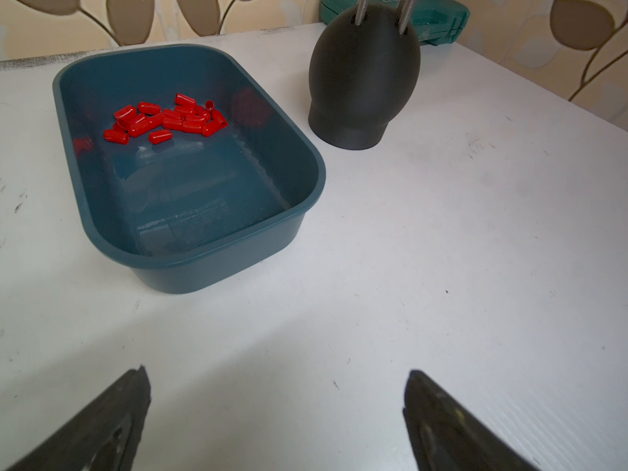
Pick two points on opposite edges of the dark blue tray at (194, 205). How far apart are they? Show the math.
Physical size ≈ 16.4 cm
Opposite edges: (74, 190), (303, 134)
Size in pixels = √((303 − 74)² + (190 − 134)²) = 236 px
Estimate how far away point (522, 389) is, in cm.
18.6
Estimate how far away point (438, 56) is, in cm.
51.1
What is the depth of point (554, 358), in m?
0.200
